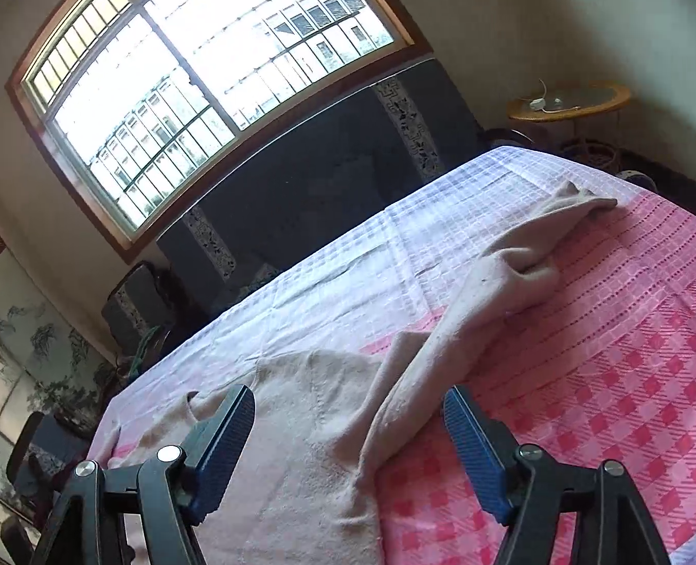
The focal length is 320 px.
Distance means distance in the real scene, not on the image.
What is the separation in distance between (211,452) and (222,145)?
176.8 centimetres

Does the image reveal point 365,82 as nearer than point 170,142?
Yes

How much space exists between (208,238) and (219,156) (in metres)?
0.425

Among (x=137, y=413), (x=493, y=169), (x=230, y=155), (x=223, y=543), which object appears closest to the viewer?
(x=223, y=543)

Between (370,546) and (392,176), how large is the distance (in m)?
1.200

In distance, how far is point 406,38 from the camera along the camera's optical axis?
1123 millimetres

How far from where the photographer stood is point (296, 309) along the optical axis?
50.0 cm

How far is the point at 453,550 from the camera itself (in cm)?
14.1

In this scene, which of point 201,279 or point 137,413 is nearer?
point 137,413

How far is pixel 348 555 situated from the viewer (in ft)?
0.550

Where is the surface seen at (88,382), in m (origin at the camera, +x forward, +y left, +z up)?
(1.540, 1.755, -0.625)

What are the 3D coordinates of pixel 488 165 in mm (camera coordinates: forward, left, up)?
(513, -253, 218)

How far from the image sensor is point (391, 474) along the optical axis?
0.213 meters

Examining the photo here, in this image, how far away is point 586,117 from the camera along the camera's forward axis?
0.671 metres

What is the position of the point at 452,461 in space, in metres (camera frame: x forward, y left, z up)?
(0.195, -0.076, -0.128)

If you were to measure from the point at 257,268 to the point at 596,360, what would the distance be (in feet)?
4.427

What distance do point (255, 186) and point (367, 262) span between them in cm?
94.5

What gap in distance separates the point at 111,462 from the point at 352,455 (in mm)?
651

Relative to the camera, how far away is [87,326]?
5.484ft

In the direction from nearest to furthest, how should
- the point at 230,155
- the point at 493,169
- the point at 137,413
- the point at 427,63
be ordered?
the point at 493,169 → the point at 137,413 → the point at 427,63 → the point at 230,155

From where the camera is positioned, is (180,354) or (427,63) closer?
(180,354)

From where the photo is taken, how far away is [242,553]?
7.94 inches

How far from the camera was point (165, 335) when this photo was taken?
127.4cm
